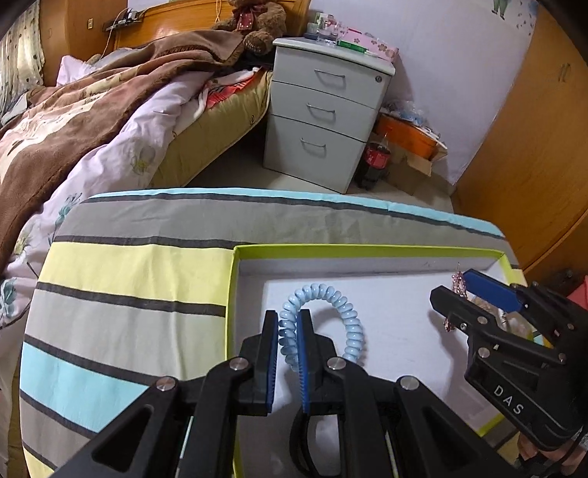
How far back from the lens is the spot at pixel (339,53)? approx. 22.4 in
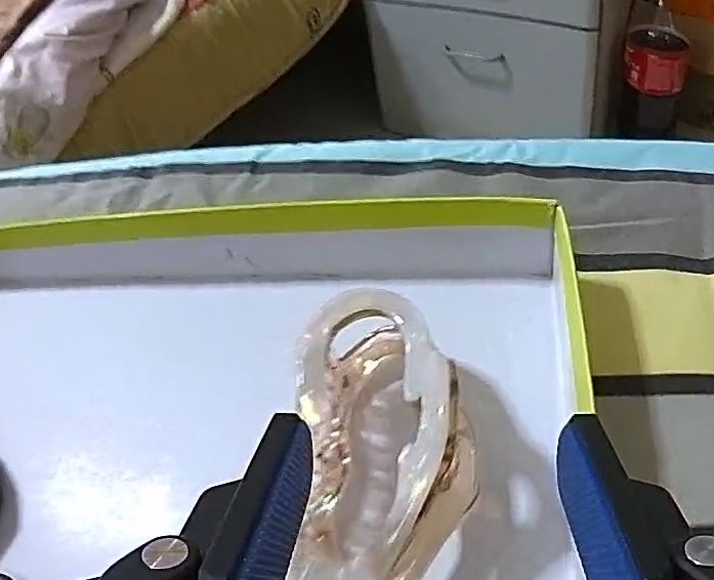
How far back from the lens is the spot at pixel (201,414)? approx. 7.9 in
